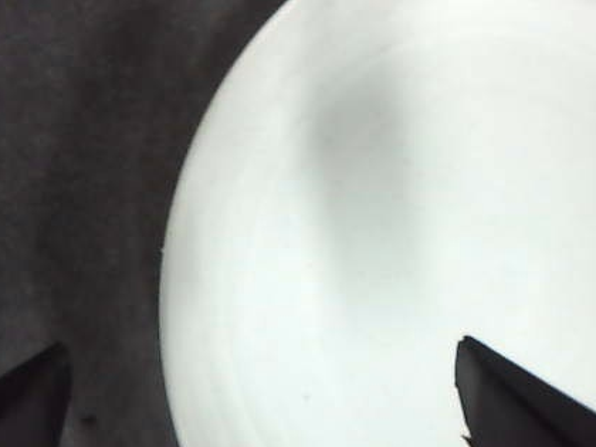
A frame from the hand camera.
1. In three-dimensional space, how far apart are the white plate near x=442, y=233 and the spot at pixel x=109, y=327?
9.7 cm.
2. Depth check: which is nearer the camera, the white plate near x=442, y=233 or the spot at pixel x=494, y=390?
The spot at pixel x=494, y=390.
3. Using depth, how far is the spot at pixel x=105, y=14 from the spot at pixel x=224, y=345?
9.2 cm.
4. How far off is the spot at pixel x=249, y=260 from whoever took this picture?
17.0 cm.
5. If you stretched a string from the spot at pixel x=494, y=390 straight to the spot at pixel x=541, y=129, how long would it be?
11.6 cm.
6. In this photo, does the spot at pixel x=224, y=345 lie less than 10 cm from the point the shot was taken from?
No.
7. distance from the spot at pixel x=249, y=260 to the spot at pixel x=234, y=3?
7.1 cm.
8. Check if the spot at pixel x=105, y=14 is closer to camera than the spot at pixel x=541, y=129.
Yes.
